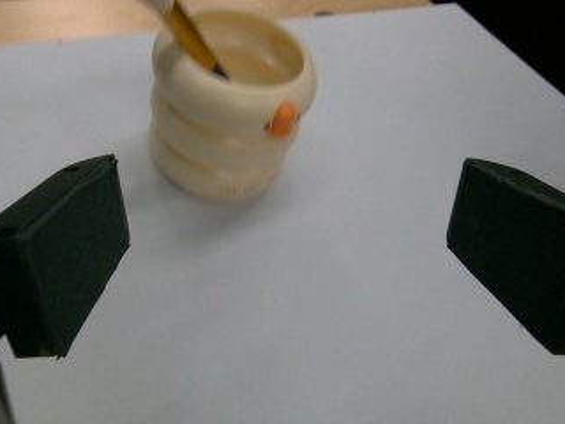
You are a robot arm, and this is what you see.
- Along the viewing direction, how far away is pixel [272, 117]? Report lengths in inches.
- The camera is 8.5 inches from pixel [272, 117].
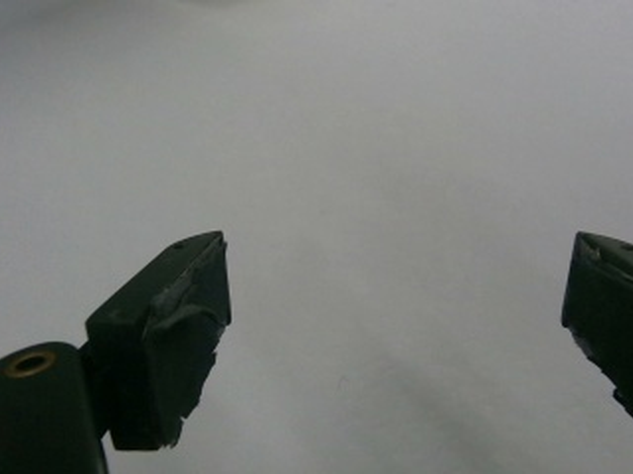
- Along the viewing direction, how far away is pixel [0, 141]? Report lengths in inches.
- The camera is 10.1 inches from pixel [0, 141].
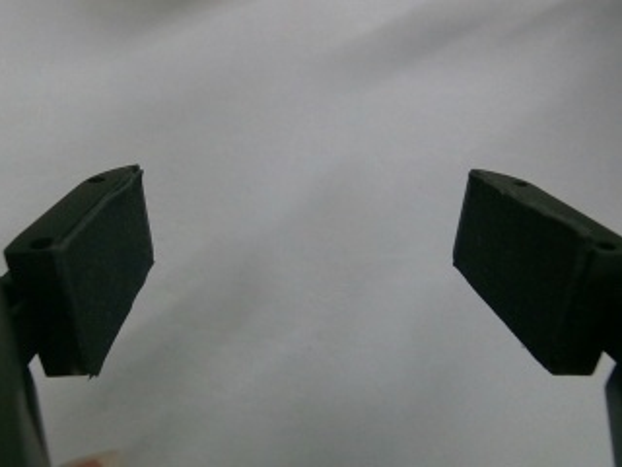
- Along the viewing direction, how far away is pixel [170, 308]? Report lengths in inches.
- The camera is 5.3 inches from pixel [170, 308].
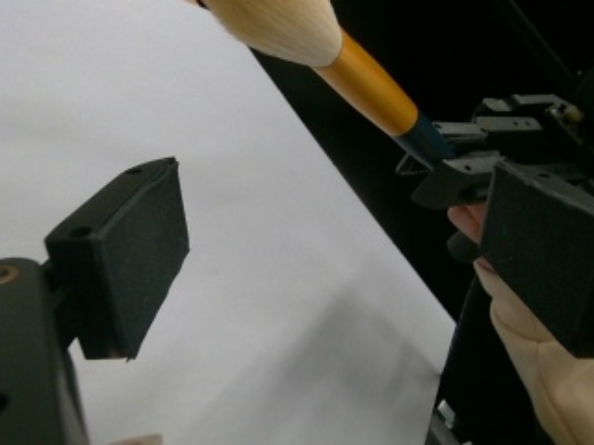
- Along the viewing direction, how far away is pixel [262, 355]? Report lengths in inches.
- The camera is 9.5 inches from pixel [262, 355].
